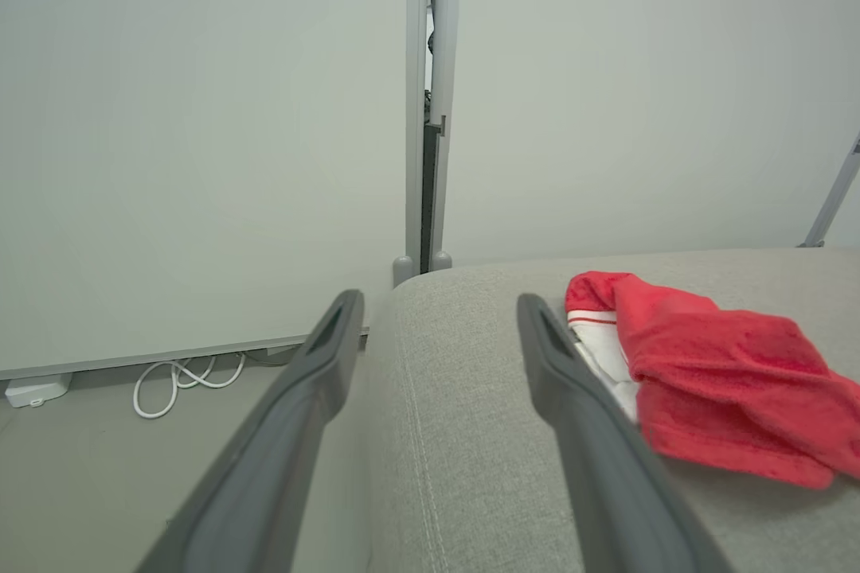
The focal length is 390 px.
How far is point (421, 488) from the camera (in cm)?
25.5
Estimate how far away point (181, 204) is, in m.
0.597
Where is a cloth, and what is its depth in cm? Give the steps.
Pixel: (748, 408)
Opposite edges: (709, 465), (752, 312)
Span in pixels = sqrt((752 - 709)^2 + (465 - 312)^2) = 159 px
True span: about 8.6 cm
Depth = focal length * true span / span in pixels = 390 * 8.6 / 159 = 21.1 cm
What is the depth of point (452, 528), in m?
0.225
